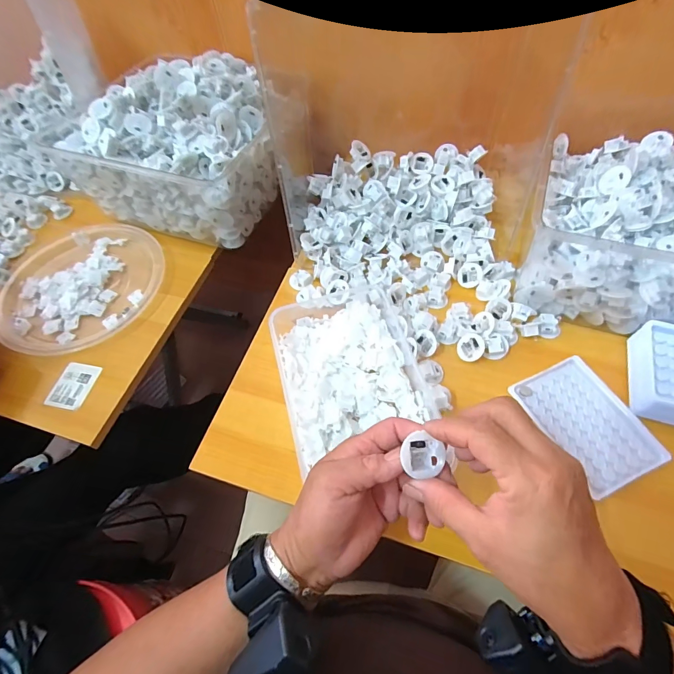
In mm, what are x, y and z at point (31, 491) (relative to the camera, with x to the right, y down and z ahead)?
(-411, 208, 501)

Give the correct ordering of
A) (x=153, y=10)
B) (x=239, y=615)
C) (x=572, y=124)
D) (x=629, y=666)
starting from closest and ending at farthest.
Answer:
(x=629, y=666) < (x=239, y=615) < (x=572, y=124) < (x=153, y=10)

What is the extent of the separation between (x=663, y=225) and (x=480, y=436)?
1.268ft

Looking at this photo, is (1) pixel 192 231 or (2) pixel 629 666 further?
(1) pixel 192 231

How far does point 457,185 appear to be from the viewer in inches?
20.91

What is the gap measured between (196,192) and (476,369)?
1.371 ft

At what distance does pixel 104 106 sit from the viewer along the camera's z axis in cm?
49.1

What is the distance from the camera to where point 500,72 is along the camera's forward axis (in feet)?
1.648

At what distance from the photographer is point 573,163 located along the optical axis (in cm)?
51.8

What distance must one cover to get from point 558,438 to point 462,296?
208mm

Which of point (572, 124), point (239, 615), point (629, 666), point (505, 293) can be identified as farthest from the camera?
point (572, 124)

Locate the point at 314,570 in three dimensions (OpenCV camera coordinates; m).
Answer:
(-0.016, 0.163, 0.260)

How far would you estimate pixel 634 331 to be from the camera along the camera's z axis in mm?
430

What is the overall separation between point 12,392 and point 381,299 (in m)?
0.495

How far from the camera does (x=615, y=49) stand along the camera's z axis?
18.50 inches

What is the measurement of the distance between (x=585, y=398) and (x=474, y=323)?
142mm

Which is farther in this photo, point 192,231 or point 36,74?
point 36,74

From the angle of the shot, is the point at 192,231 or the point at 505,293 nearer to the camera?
the point at 505,293

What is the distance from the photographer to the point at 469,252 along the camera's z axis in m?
0.503

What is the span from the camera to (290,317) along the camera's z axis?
46.0 centimetres

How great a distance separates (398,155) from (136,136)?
356 millimetres

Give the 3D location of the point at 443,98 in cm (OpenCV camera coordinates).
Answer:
(14.6, -32.8, 51.1)

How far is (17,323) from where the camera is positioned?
0.509 m
